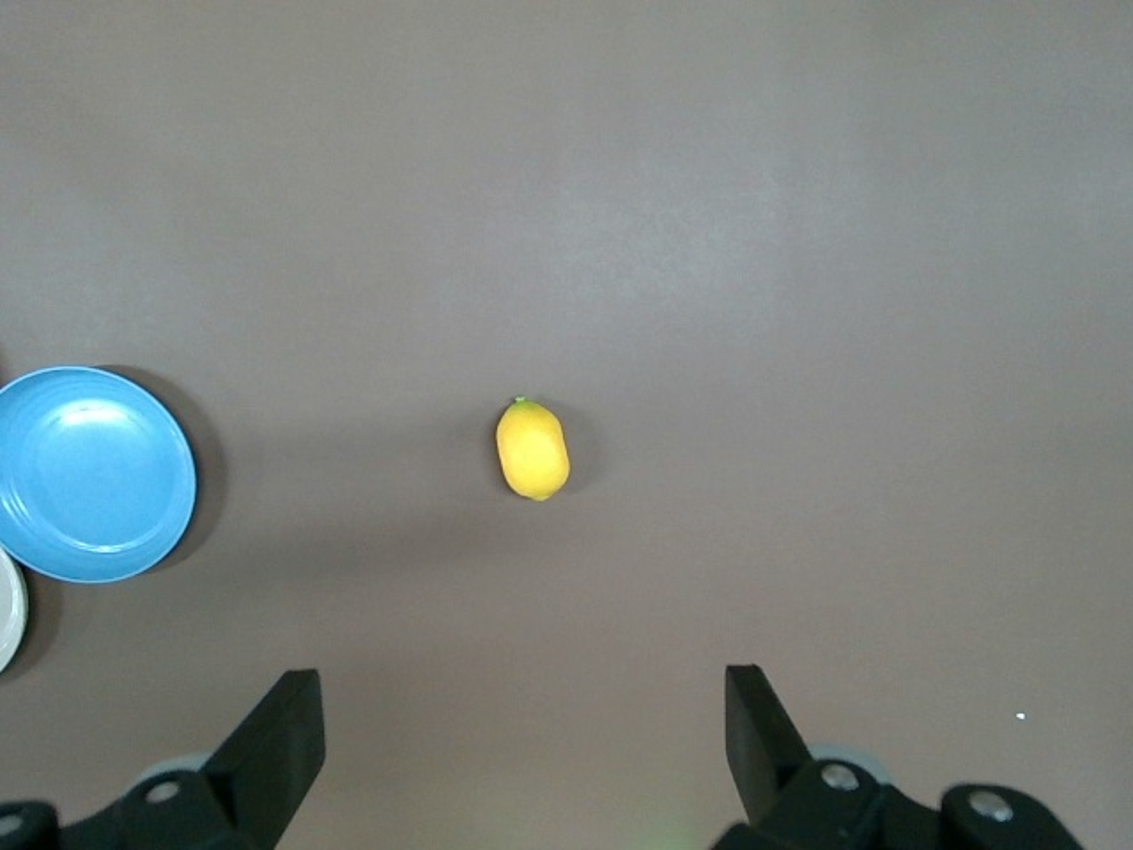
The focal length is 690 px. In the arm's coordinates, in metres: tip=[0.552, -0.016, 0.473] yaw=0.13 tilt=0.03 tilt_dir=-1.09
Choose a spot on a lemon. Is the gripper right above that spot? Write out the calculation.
Lemon: pixel (528, 432)
Going straight down, the gripper lands at: (549, 426)
Offset right in the image: about -0.018 m
Offset up in the image: about -0.005 m
Image right, in the arm's axes = (cos(yaw), sin(yaw)) = (cos(0.13), sin(0.13)) = (0.992, 0.130)
Image up, in the arm's axes = (-sin(yaw), cos(yaw)) = (-0.130, 0.992)
Move = offset right * image right + offset up * image up = -0.018 * (0.992, 0.130) + (-0.005) * (-0.130, 0.992) = (-0.017, -0.007) m
Goal = tip + move = (0.552, -0.016) + (-0.017, -0.007) = (0.535, -0.023) m
Length of the move = sqrt((-0.017)^2 + (-0.007)^2) = 0.018 m
Lined up (within 0.02 m)? 0.018 < 0.02, so yes
